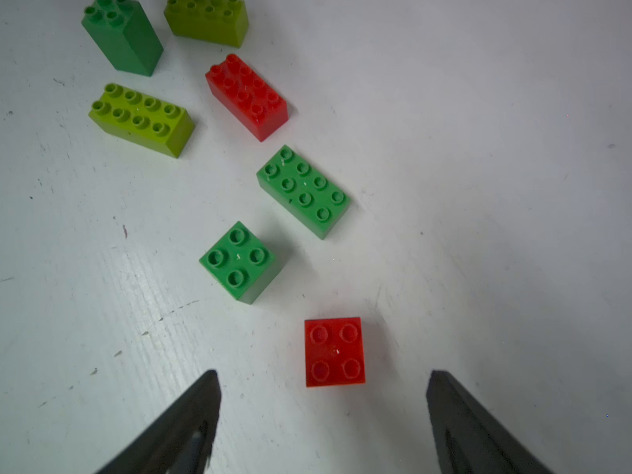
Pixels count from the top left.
**Question:** Shifting my gaze from the lime brick at pixel (145, 121) to the dark green brick at pixel (292, 181) in this shot, do my eyes move right or left?
**Answer:** Right.

**Question:** If the lime brick at pixel (145, 121) must leave the photo by the nearest side, which way does it travel, right or left?
**Answer:** Left.

